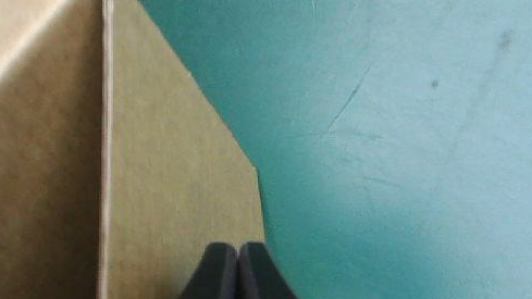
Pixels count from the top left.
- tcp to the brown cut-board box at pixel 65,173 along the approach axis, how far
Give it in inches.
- Estimated 0.3 inches.
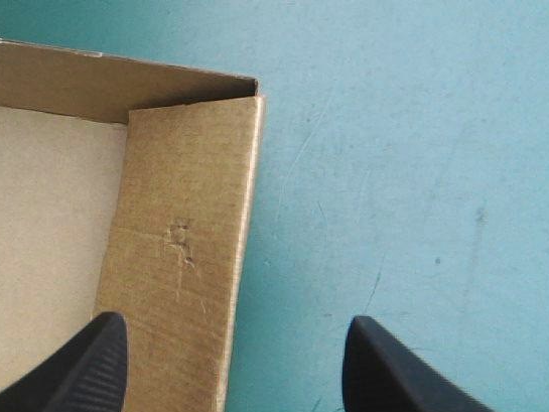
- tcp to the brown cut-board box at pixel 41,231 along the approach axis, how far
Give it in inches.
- Estimated 7.1 inches.
